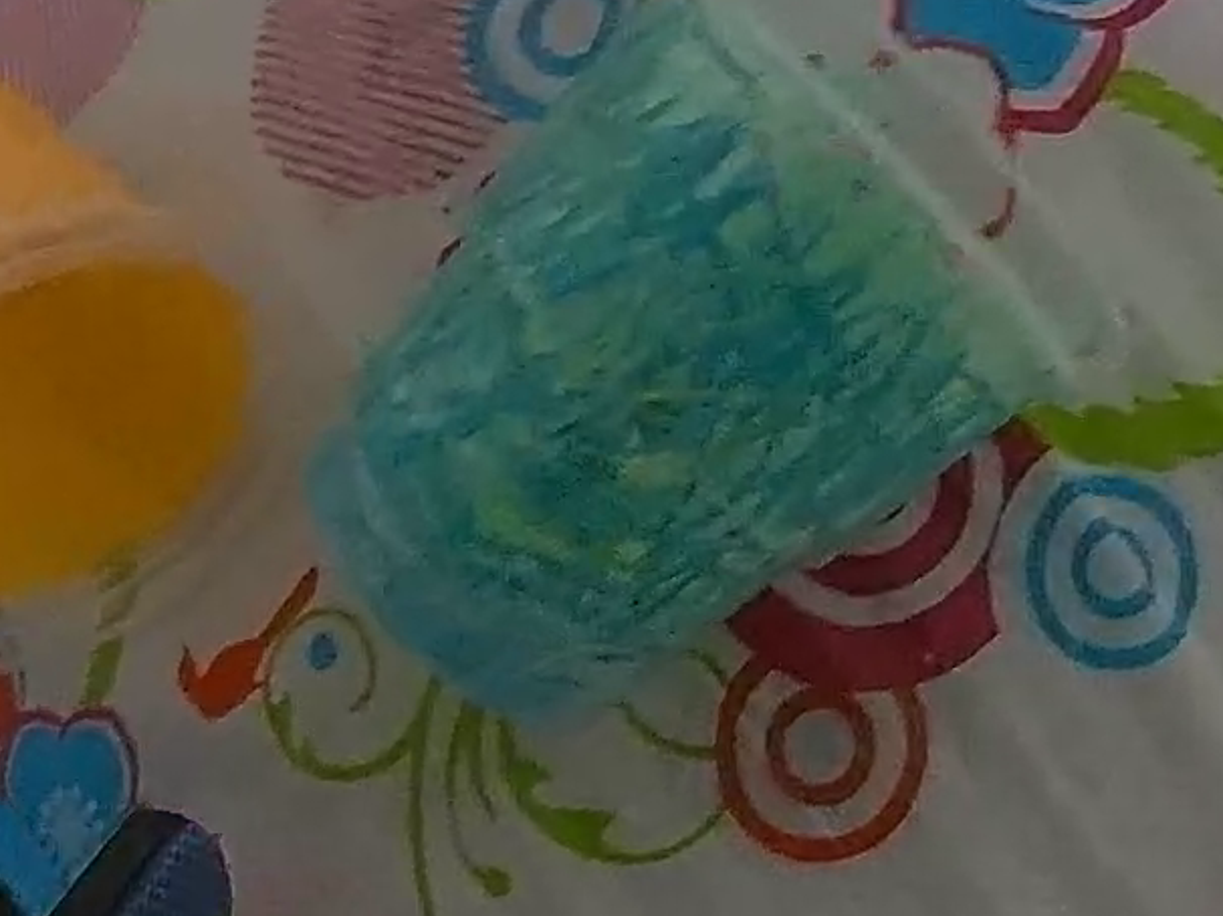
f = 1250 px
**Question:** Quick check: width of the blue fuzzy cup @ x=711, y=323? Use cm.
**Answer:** ~5 centimeters

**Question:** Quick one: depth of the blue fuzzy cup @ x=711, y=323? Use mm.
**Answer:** ~120 millimeters

